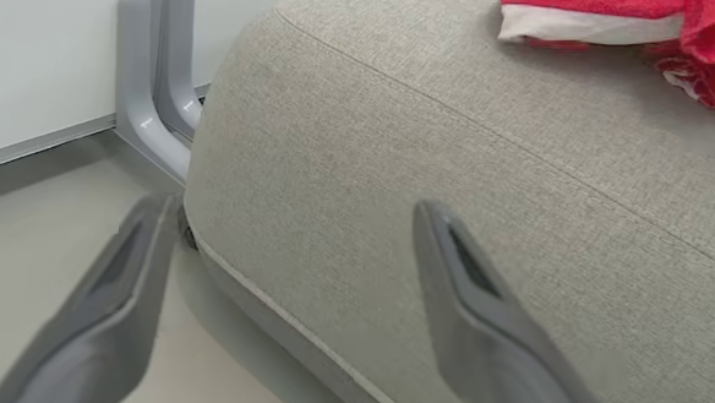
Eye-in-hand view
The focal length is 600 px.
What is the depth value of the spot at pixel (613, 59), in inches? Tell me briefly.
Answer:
16.3 inches, roughly.
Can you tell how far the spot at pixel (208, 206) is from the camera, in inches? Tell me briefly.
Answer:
Estimated at 19.6 inches.
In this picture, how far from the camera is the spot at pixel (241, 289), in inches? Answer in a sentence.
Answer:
It's roughly 20.3 inches from the lens.
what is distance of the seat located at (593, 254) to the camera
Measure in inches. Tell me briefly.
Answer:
Approximately 13.4 inches.
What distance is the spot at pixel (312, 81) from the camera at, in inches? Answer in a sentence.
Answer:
It's 16.2 inches away.
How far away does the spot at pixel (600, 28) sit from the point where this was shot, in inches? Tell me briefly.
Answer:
Approximately 14.4 inches.
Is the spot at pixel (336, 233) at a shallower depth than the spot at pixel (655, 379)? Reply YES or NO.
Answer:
NO.
